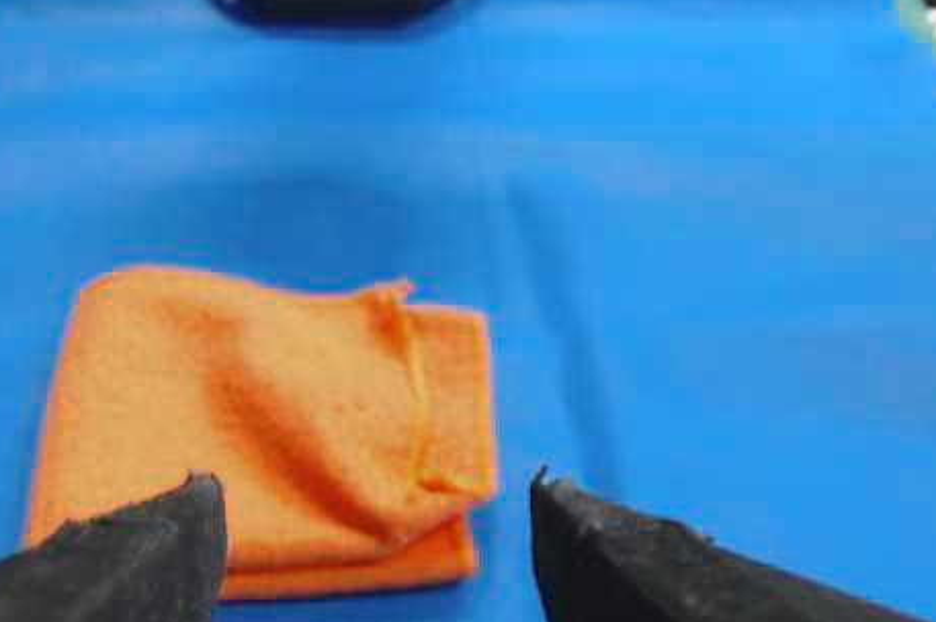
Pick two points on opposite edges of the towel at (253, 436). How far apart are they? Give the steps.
Actual size ≈ 15.6 cm
Opposite edges: (43, 425), (495, 449)
Apparent size = √((495 - 43)² + (449 - 425)²) = 453 px
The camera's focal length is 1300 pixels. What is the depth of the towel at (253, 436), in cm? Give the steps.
Distance = focal length · actual size / apparent size = 1300 · 15.6 / 453 = 44.8 cm
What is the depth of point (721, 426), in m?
0.475
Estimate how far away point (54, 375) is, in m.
0.499
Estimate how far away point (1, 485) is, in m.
0.454
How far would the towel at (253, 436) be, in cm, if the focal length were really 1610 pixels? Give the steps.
Distance = focal length · actual size / apparent size = 1610 · 15.6 / 453 = 55.4 cm
